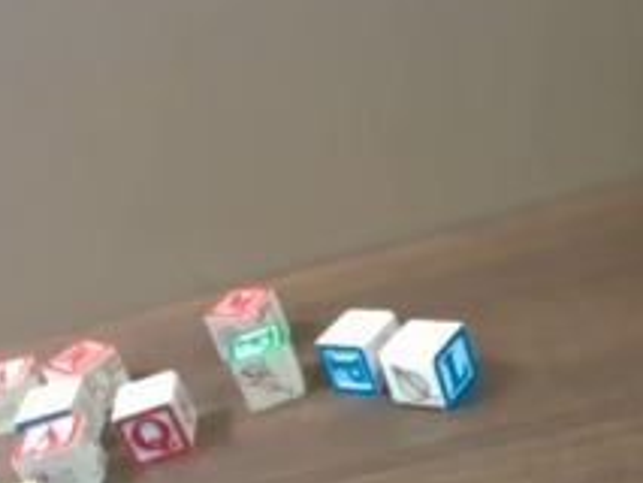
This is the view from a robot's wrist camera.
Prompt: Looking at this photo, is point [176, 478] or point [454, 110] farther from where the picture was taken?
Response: Point [454, 110]

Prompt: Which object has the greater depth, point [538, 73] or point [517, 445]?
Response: Point [538, 73]

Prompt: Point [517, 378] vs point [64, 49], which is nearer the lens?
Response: Point [517, 378]

